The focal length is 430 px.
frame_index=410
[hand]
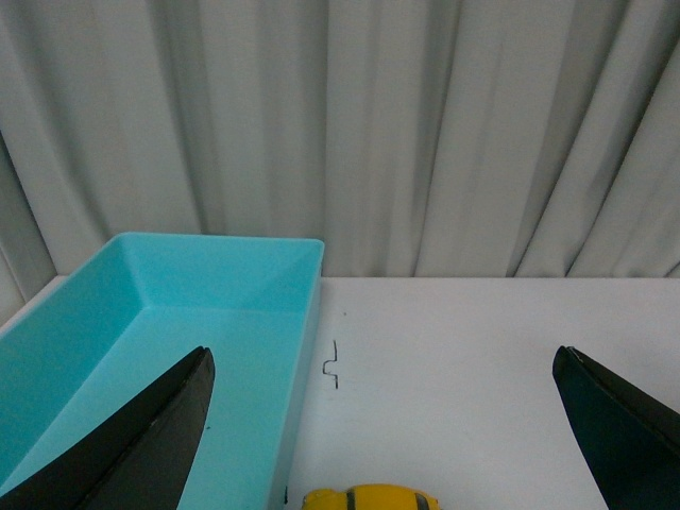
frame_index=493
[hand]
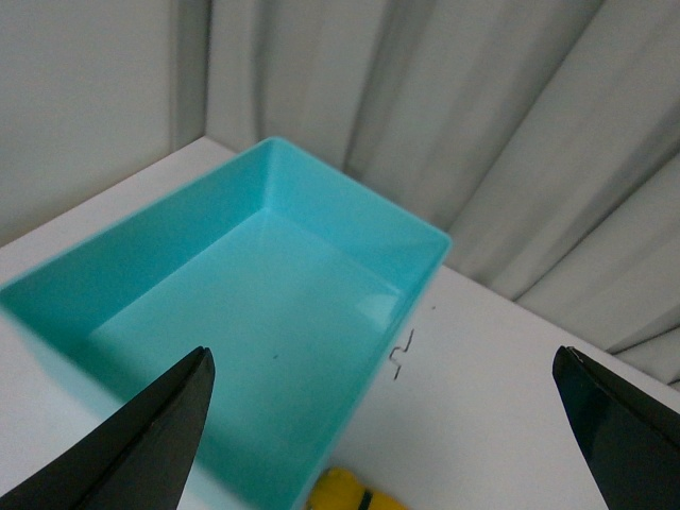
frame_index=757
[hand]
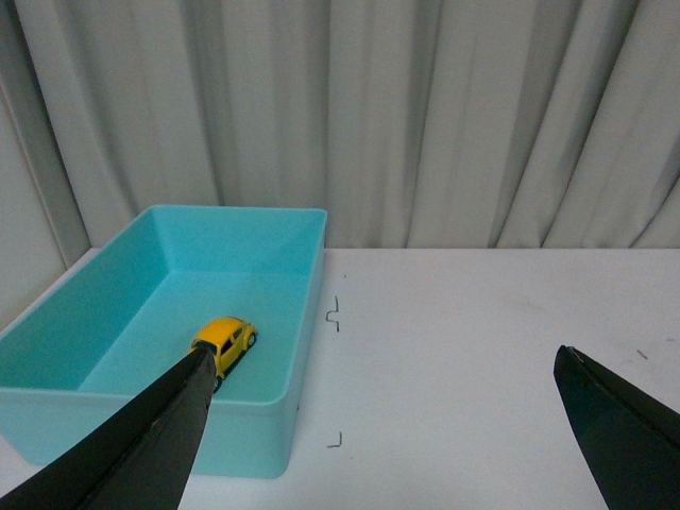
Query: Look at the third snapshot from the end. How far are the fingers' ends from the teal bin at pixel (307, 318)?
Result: About 269 mm
